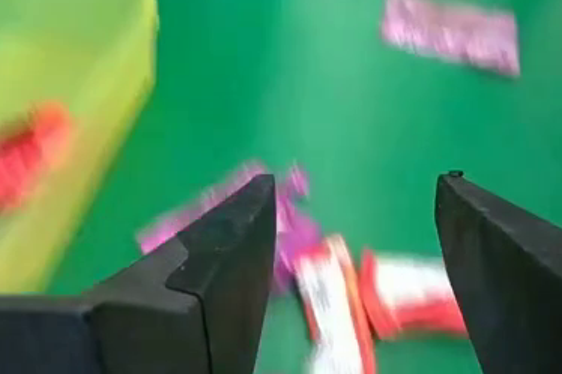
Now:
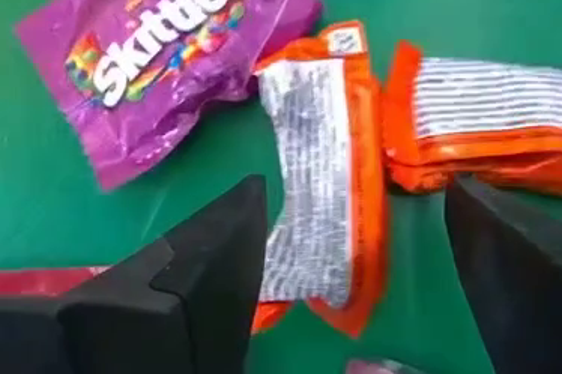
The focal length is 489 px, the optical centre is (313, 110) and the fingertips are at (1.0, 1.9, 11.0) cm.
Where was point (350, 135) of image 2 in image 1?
[347, 303]
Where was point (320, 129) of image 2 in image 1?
[332, 299]
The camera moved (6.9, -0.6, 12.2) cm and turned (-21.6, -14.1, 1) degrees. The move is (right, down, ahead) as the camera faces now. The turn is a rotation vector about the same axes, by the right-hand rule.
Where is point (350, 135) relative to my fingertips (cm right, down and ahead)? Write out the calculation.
In image 1: (347, 303)
Lens distortion: small
With the camera's turn undone = (347, 303) rotated by (21.6, 14.1, -1) degrees = (469, 111)
Shift in x = 469 − 350 = 119 px
Pixels from centre = 469 − 313 = 156 px
Depth = (focal length × move right − pixels from centre × move ahead) / shift = (489 × 6.9 − 156 × 12.2) / 119 = (3374.1 − 1903.2) / 119 = 1470.9 / 119 = 12.4 cm
Right of the camera = (x − centre x) × depth / focal length = (350 − 313) × 12.4 / 489 = 0.9 cm
Down from the camera = (y − centre y) × depth / focal length = (135 − 110) × 12.4 / 489 = 0.6 cm
Offset = (right, down, depth) − fingertips = (0.9, 0.6, 12.4) − (1.0, 1.9, 11.0) = (-0.1, -1.3, 1.4) cm
Between the fingers? no
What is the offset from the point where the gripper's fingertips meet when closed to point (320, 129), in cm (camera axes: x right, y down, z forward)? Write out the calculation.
In image 1: (332, 299)
Lens distortion: small
With the camera's turn undone = (332, 299) rotated by (21.6, 14.1, -1) degrees = (454, 107)
Shift in x = 454 − 320 = 134 px
Pixels from centre = 454 − 313 = 141 px
Depth = (focal length × move right − pixels from centre × move ahead) / shift = (489 × 6.9 − 141 × 12.2) / 134 = (3374.1 − 1720.2) / 134 = 1653.9 / 134 = 12.3 cm
Right of the camera = (x − centre x) × depth / focal length = (320 − 313) × 12.3 / 489 = 0.2 cm
Down from the camera = (y − centre y) × depth / focal length = (129 − 110) × 12.3 / 489 = 0.5 cm
Offset = (right, down, depth) − fingertips = (0.2, 0.5, 12.3) − (1.0, 1.9, 11.0) = (-0.8, -1.4, 1.3) cm
Between the fingers? no
